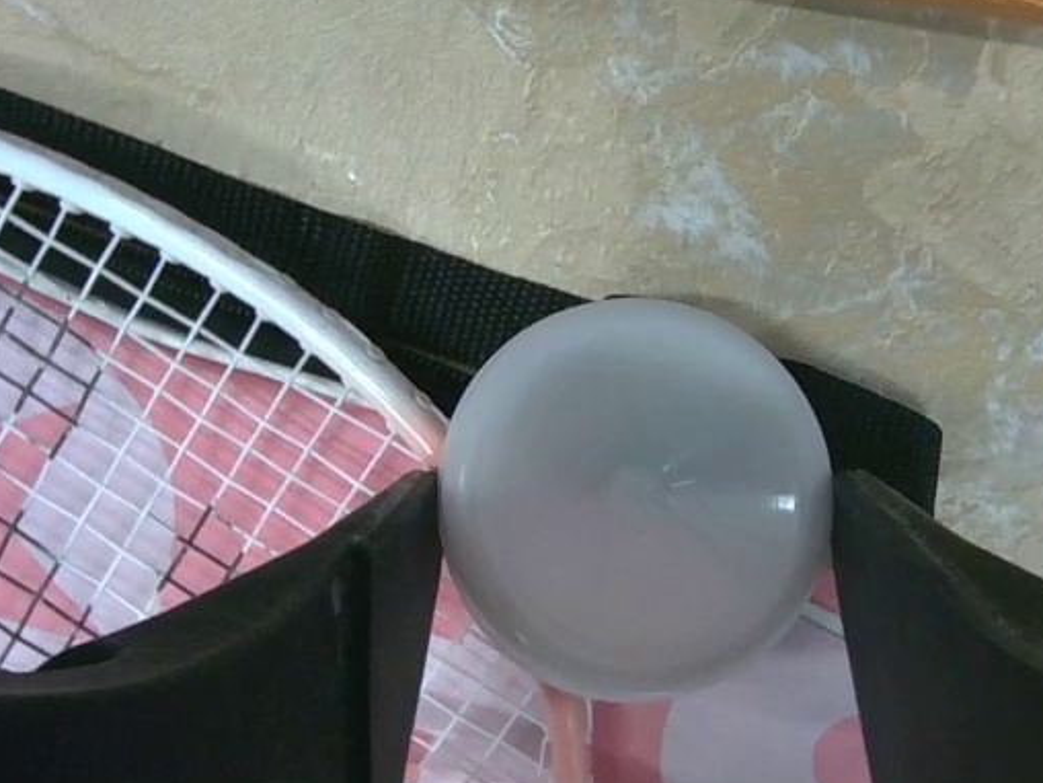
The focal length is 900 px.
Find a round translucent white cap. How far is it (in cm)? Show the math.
Position in the image: (633, 455)
Opposite edges: (636, 301), (636, 697)
Size in pixels = 697 − 301 = 396 px
Real size ≈ 6.0 cm
Distance from the camera = focal length × real size ÷ size in pixels = 900 × 6.0 ÷ 396 = 13.6 cm
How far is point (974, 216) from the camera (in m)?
0.16
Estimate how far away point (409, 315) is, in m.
0.17
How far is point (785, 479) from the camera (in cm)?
13.5
